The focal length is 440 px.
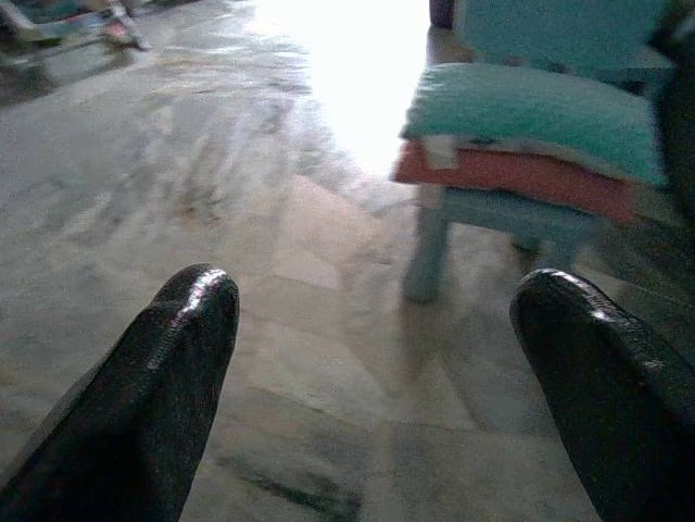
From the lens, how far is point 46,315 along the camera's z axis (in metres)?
0.985

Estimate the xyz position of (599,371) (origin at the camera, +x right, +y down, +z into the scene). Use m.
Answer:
(0.041, 0.018, 0.073)

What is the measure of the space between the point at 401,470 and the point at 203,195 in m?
0.910

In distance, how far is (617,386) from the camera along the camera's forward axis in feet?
0.228

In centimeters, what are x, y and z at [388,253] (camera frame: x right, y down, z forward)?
(9.8, -2.1, 115.9)

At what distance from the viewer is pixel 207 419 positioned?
3.39 inches

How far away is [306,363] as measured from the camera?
3.061 ft

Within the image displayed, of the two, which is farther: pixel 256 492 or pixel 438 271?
pixel 438 271

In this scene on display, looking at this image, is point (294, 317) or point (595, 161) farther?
point (294, 317)

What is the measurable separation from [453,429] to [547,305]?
845 mm

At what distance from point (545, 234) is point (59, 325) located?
103.5 centimetres

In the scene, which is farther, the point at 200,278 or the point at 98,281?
the point at 98,281

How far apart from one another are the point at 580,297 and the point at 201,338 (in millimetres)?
71

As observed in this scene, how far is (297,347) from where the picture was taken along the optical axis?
95.7cm

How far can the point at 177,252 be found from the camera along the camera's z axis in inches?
44.63

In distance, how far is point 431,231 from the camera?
91.5cm

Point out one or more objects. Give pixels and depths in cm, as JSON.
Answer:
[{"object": "red pillow", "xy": [512, 178], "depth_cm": 81.9}]

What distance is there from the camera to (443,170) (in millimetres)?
815
